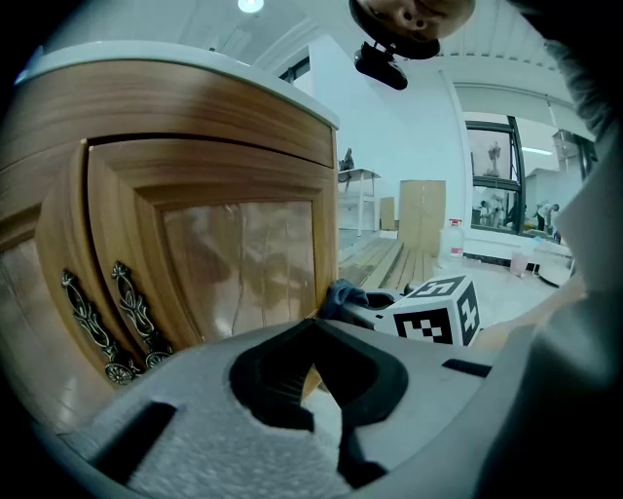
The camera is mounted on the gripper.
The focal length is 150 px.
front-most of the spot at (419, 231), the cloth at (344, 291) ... the cloth at (344, 291)
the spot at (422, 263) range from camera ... 128.3 cm
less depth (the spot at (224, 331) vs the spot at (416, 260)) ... the spot at (224, 331)
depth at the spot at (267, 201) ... 14.6 cm
